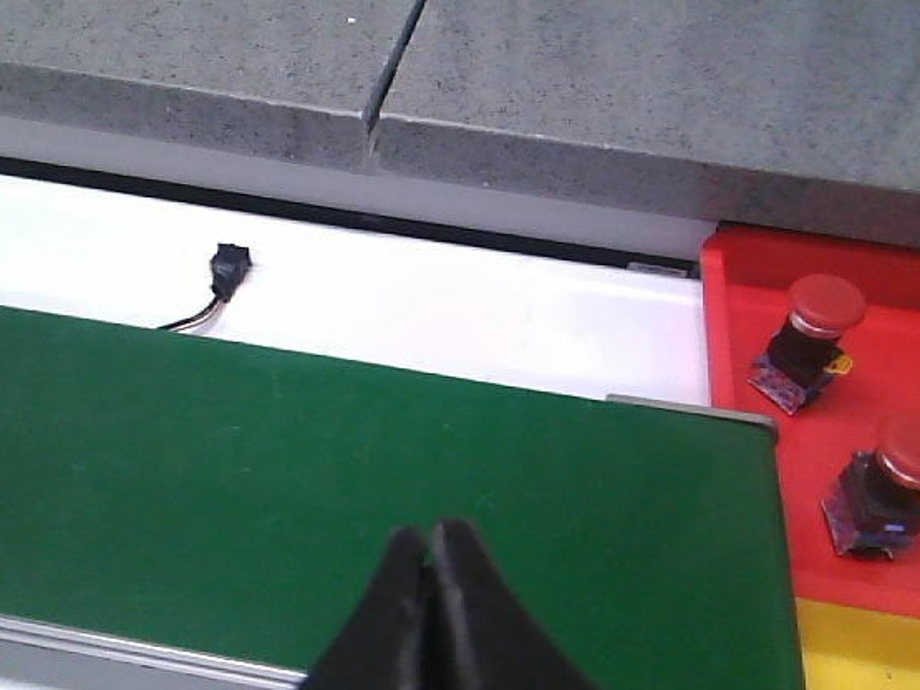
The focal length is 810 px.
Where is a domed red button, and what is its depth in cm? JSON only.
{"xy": [824, 301], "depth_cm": 41.6}
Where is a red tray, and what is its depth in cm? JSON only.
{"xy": [902, 347], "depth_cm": 50.4}
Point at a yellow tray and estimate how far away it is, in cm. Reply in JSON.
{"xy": [881, 667], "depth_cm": 37.1}
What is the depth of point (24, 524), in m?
0.329
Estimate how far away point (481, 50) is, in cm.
54.0
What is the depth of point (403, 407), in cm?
37.4
